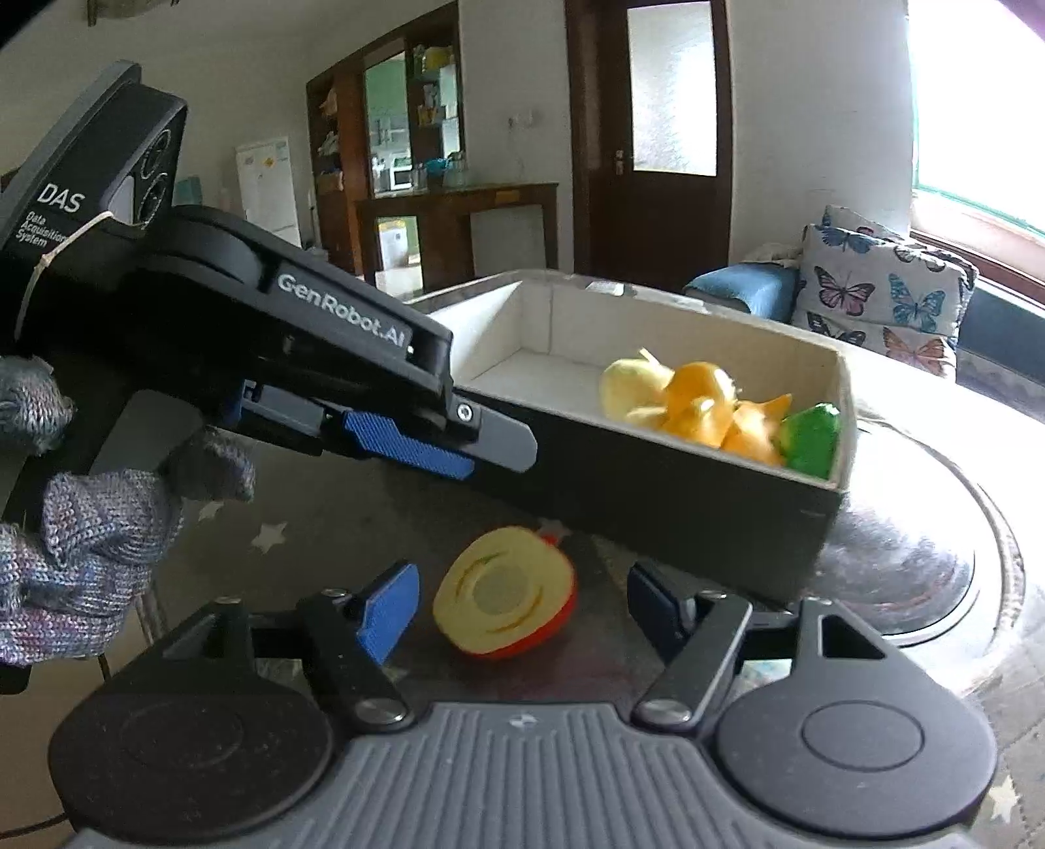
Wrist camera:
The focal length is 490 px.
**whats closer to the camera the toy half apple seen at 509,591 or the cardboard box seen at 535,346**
toy half apple

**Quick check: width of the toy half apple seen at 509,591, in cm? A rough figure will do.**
6

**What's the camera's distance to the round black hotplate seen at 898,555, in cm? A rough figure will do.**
22

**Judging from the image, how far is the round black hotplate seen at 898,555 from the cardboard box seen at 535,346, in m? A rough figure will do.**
0.34

